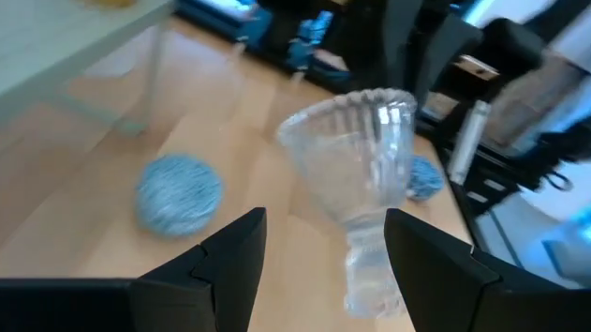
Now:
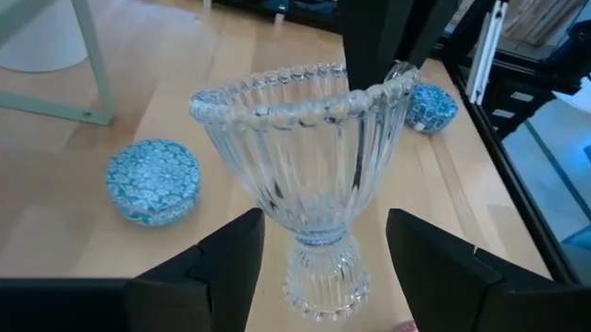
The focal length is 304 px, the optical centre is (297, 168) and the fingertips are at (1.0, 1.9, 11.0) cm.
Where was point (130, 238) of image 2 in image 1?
[144, 244]
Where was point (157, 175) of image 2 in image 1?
[186, 188]
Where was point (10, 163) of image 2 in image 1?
[42, 154]
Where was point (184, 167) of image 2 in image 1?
[210, 185]
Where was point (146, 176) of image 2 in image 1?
[176, 187]
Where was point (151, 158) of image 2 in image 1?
[182, 172]
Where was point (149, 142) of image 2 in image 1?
[180, 157]
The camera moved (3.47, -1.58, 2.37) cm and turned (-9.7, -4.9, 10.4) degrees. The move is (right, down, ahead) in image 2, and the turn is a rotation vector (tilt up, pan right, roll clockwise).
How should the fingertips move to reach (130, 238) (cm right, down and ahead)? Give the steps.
Same point in image 1: (144, 244)
Lens distortion: small
Without the rotation = (144, 244) rotated by (9.7, 4.9, -10.4) degrees = (190, 212)
Parallax in x = 190 − 130 = 60 px
Pixels from centre = 190 − 297 = -107 px
Depth = (focal length × move right − pixels from centre × move ahead) / parallax = (304 × 3.47 − (-107) × 2.37) / 60 = (1054.88 − (-253.59)) / 60 = 1308.47 / 60 = 21.8 cm
Right of the camera = (x − centre x) × depth / focal length = (130 − 297) × 21.8 / 304 = -12.0 cm
Down from the camera = (y − centre y) × depth / focal length = (238 − 168) × 21.8 / 304 = 5.0 cm
Offset = (right, down, depth) − fingertips = (-12.0, 5.0, 21.8) − (1.0, 1.9, 11.0) = (-13.0, 3.1, 10.8) cm
Would the fingertips close on that exact spot? no
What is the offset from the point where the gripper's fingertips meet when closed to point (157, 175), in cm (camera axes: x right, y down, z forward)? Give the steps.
Same point in image 1: (186, 188)
Lens distortion: small
Without the rotation = (186, 188) rotated by (9.7, 4.9, -10.4) degrees = (215, 154)
Parallax in x = 215 − 157 = 58 px
Pixels from centre = 215 − 297 = -82 px
Depth = (focal length × move right − pixels from centre × move ahead) / parallax = (304 × 3.47 − (-82) × 2.37) / 58 = (1054.88 − (-194.34)) / 58 = 1249.22 / 58 = 21.5 cm
Right of the camera = (x − centre x) × depth / focal length = (157 − 297) × 21.5 / 304 = -9.9 cm
Down from the camera = (y − centre y) × depth / focal length = (175 − 168) × 21.5 / 304 = 0.5 cm
Offset = (right, down, depth) − fingertips = (-9.9, 0.5, 21.5) − (1.0, 1.9, 11.0) = (-10.9, -1.4, 10.5) cm
Would the fingertips close on that exact spot? no
